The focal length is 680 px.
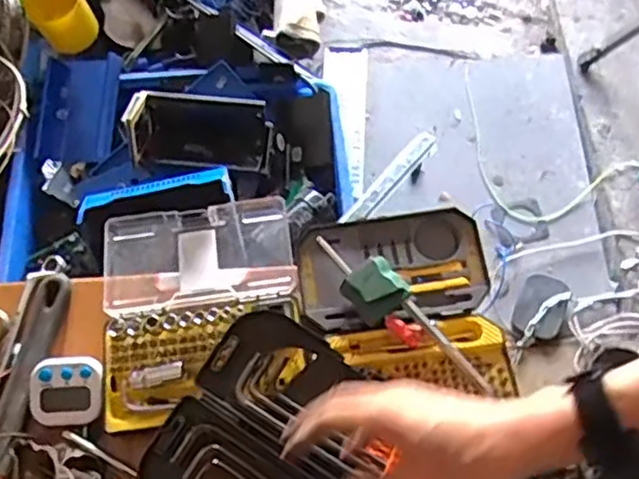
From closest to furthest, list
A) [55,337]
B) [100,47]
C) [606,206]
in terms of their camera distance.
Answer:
[55,337]
[100,47]
[606,206]

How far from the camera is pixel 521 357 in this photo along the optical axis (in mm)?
1383

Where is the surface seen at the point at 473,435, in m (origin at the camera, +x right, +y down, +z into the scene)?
(0.094, 0.119, 0.414)

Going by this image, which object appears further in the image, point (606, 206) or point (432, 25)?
point (432, 25)

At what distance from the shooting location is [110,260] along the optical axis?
714mm

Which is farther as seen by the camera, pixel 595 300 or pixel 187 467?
pixel 595 300

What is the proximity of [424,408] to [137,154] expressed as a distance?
83.1 centimetres

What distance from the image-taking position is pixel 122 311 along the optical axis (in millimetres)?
665

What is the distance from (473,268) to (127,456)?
378 mm

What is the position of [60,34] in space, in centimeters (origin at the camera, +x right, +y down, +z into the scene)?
(-50.2, -39.8, 132.0)

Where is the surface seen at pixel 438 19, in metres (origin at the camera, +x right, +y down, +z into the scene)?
(0.333, -0.620, 1.910)

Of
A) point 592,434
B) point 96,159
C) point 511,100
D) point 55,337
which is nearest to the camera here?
point 592,434

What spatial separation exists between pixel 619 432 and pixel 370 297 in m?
0.285

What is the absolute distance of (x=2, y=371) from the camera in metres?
0.666

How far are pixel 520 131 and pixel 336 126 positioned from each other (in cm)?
63.4

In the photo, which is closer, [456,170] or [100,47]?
[100,47]

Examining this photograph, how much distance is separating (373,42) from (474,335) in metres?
1.349

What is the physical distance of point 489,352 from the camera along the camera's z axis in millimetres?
643

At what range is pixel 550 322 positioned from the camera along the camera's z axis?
139.8 centimetres

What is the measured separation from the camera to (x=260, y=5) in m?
1.488

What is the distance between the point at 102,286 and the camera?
0.695 m

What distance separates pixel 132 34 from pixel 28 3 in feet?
0.679

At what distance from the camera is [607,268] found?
1.472 metres
